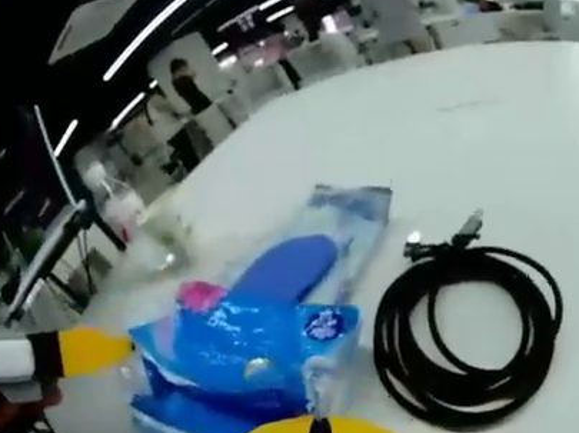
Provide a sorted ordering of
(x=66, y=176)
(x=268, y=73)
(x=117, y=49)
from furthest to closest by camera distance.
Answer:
(x=117, y=49) → (x=268, y=73) → (x=66, y=176)

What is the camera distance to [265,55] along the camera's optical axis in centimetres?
305.3

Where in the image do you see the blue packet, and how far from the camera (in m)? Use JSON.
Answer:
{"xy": [242, 345], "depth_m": 0.152}

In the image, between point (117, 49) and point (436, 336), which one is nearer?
point (436, 336)

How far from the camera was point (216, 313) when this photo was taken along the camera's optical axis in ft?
0.559

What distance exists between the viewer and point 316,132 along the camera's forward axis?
54.1cm

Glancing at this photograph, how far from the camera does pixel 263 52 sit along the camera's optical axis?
9.969 ft

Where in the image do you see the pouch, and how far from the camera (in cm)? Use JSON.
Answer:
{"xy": [329, 237], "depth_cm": 25.1}

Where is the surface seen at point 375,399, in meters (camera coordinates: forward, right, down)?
(0.138, 0.046, 0.098)

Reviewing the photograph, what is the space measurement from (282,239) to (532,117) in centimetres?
34.1

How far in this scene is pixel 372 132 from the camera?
1.391 ft

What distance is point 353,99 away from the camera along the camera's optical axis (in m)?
0.624

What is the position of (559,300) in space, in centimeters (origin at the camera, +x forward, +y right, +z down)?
(10.3, 13.6, 3.5)

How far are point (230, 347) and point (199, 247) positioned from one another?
26.1 centimetres

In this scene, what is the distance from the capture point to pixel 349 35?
2.561m

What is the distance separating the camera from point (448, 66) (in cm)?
58.3

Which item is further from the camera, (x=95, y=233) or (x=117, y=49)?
(x=117, y=49)

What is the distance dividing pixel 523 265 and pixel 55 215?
0.797m

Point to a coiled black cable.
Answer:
[462,329]

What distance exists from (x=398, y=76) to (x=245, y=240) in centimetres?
57.5
